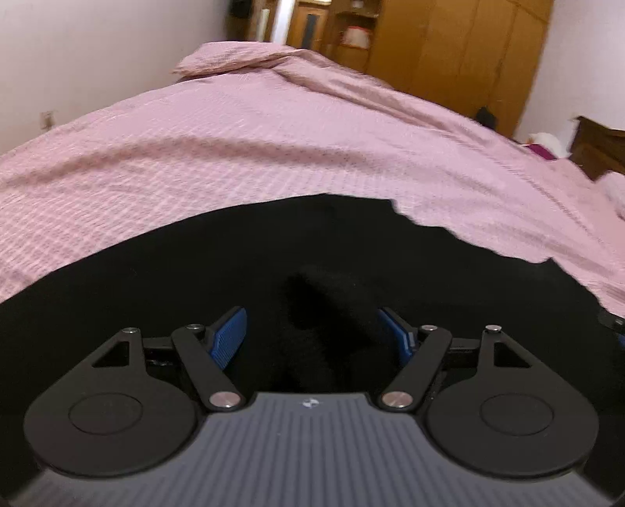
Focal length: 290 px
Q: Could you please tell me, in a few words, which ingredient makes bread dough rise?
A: Yeast.
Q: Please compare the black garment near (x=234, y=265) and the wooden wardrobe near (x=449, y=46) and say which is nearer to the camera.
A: the black garment
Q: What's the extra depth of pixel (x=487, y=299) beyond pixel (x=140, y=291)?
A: 7.3cm
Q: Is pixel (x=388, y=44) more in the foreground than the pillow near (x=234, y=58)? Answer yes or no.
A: no
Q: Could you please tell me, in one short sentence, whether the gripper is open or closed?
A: The gripper is open.
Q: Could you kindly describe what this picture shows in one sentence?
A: A gripper with two fingers is in front of a piece of black cloth lying on a bed with a pink checked cover, with wooden furniture in the background.
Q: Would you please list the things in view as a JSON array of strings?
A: ["gripper", "black cloth", "pink checked bedspread", "wooden wardrobe", "dark wooden headboard", "white wall"]
